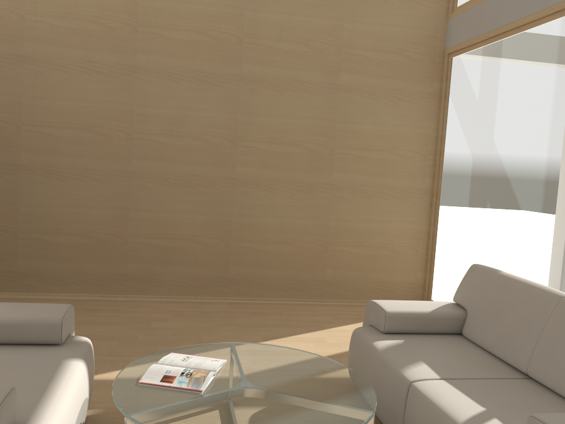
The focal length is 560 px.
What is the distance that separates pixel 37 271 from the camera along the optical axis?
17.1 feet

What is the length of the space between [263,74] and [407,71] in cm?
151

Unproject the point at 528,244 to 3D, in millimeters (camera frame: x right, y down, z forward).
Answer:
(1904, 255, 4349)

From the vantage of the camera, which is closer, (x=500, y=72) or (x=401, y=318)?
(x=401, y=318)

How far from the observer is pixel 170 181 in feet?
17.6

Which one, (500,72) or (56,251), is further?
(56,251)

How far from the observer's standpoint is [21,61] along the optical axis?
502 cm

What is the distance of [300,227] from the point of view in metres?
5.66

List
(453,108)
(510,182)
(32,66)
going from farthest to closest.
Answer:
(453,108) > (32,66) > (510,182)

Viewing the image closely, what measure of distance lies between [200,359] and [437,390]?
3.77ft

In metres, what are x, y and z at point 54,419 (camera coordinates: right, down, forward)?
(-0.84, 0.76, 2.03)

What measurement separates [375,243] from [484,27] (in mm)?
2302

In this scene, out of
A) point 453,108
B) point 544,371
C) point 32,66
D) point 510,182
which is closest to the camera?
point 544,371

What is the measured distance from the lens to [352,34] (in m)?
5.58

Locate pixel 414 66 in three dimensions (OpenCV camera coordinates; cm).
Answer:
(135, -149, 574)

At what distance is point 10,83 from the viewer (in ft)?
16.4

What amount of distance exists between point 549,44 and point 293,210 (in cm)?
266

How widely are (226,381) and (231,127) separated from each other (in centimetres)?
329

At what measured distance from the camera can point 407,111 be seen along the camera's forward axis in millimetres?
5769

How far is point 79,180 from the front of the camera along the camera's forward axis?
5205mm

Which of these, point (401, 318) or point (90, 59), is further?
point (90, 59)

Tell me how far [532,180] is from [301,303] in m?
2.50

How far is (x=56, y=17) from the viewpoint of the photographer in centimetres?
504
